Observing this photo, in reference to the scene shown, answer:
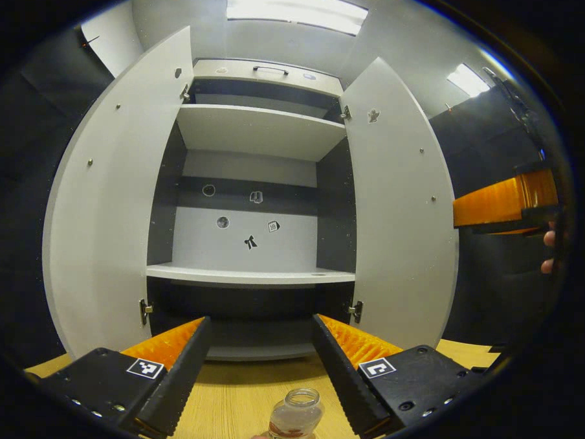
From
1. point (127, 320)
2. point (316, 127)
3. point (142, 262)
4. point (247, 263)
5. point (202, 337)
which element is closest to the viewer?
point (202, 337)

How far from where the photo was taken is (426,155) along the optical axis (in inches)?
11.09

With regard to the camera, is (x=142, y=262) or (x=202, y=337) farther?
(x=142, y=262)

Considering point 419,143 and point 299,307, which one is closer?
point 419,143

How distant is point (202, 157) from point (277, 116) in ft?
1.025

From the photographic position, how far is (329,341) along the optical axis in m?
0.103

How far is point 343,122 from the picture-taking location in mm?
545

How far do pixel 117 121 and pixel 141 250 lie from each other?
250 mm

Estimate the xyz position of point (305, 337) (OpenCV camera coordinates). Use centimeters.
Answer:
(4.6, 36.4, 48.9)

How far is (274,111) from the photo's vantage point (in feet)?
1.561

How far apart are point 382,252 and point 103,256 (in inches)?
18.03

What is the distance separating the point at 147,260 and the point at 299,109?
684mm

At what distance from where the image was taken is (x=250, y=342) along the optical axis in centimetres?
42.7

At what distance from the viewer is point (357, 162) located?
0.495 m

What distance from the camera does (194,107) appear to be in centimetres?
40.7

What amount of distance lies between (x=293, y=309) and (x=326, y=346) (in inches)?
24.11

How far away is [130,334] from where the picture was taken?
201 mm

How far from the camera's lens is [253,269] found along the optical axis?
65.7 centimetres

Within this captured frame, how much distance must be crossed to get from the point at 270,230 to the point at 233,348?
1.397 feet

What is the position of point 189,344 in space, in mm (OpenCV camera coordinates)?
(-55, 79, 86)

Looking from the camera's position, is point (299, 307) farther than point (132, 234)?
Yes

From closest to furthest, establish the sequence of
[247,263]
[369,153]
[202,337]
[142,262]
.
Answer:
[202,337], [142,262], [369,153], [247,263]

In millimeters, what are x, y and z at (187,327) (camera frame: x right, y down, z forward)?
(-68, 83, 109)
